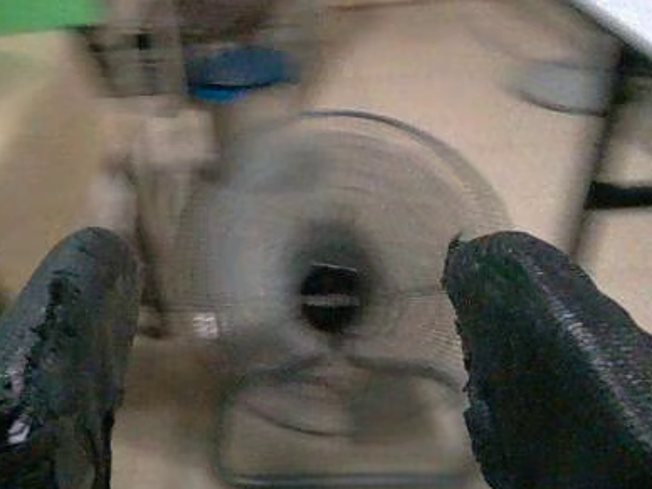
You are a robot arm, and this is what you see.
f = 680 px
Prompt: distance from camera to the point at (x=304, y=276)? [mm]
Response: roughly 853 millimetres

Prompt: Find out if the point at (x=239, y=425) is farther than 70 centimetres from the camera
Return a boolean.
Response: true

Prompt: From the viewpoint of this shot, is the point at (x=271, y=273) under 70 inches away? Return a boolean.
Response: true

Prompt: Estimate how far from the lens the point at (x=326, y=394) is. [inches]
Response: roughly 40.4 inches

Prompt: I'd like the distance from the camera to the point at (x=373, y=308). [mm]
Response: roughly 862 millimetres

